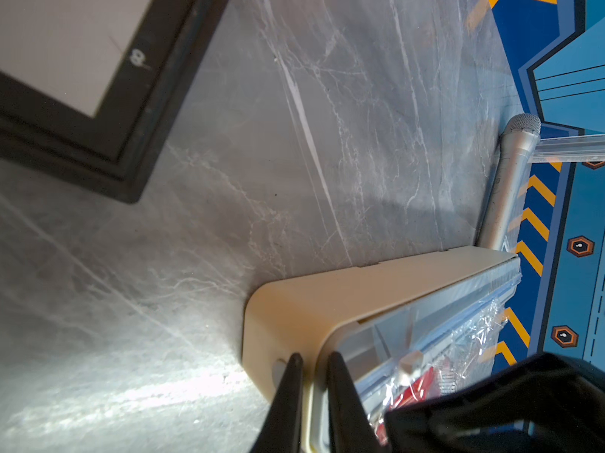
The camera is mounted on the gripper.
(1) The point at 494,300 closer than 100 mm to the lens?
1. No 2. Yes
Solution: 1.
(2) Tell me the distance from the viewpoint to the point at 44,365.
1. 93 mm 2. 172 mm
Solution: 1.
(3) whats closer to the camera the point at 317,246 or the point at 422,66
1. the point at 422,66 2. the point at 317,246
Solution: 2.
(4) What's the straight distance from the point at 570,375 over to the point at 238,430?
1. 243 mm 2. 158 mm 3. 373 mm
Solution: 2.
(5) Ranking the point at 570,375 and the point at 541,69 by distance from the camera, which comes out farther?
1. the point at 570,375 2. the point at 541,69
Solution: 2.
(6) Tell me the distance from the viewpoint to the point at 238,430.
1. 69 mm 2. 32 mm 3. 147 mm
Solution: 3.
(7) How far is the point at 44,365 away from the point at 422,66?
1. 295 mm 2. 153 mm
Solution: 1.
